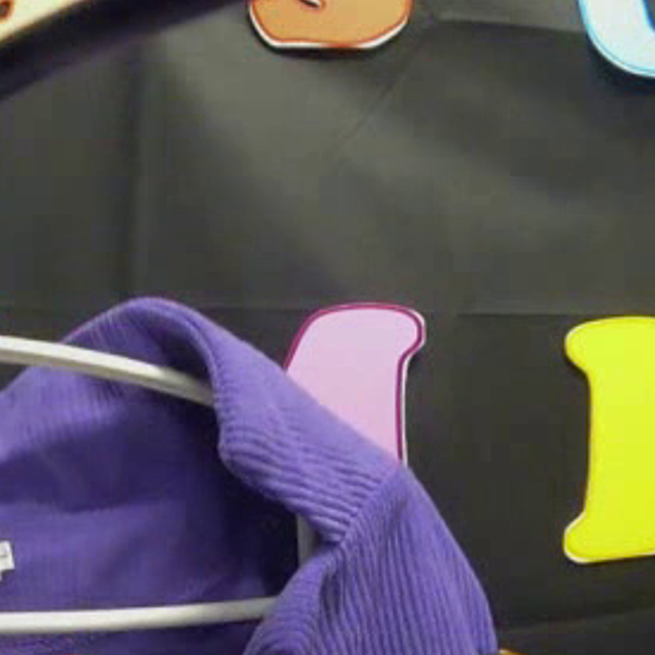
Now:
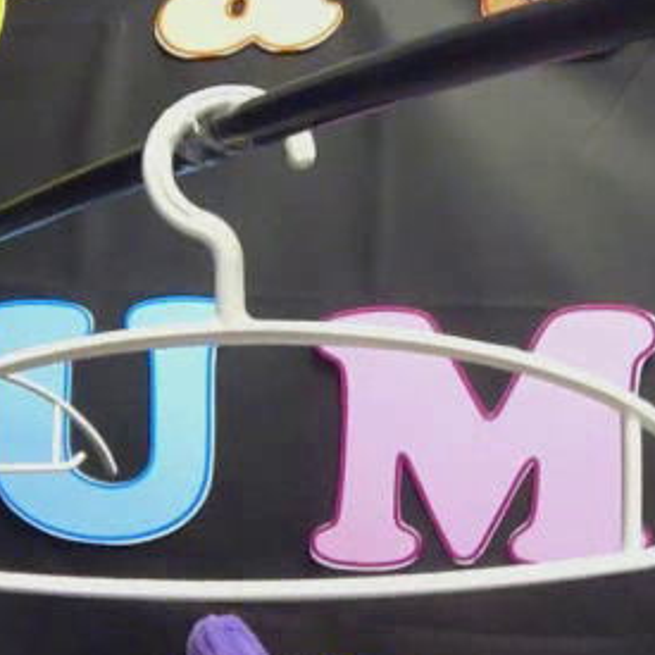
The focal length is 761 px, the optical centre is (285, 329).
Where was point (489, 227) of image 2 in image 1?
[248, 229]
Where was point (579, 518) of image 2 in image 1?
hidden
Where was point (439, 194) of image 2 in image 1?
[198, 197]
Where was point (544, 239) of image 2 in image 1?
[305, 239]
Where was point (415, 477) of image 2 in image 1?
hidden
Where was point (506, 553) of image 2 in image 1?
hidden
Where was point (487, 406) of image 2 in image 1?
hidden
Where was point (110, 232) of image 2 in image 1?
out of view
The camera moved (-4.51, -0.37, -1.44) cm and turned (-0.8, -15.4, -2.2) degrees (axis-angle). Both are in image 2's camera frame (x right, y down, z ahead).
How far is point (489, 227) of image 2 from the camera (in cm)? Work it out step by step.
Match in image 1: (248, 229)
Lens distortion: too large to triangulate
Estimated depth ≈ 76.2 cm
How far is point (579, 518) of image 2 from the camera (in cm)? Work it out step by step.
Match in image 1: hidden, so can't triangulate
Estimated depth ≈ 68.9 cm
